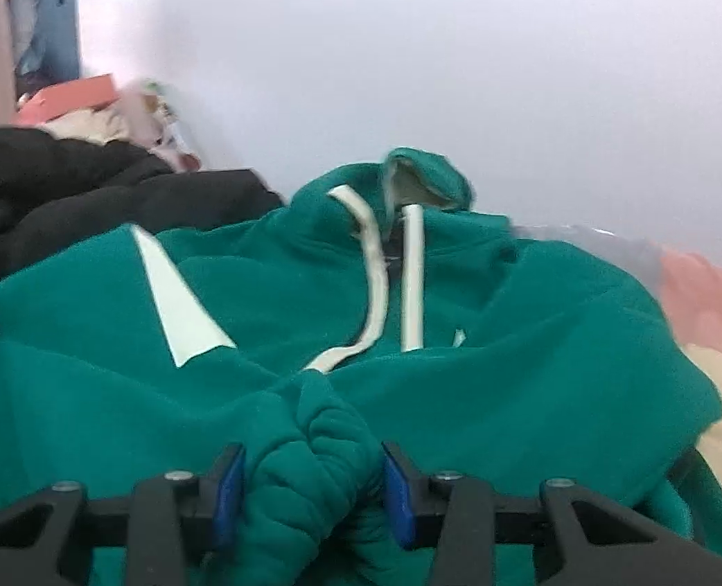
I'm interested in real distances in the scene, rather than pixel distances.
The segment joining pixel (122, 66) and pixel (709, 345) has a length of 2.20 m.
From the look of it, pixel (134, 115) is 1.78 m from the camera.
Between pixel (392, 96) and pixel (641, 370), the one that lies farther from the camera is pixel (392, 96).
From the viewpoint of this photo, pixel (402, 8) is 1.42 m away.
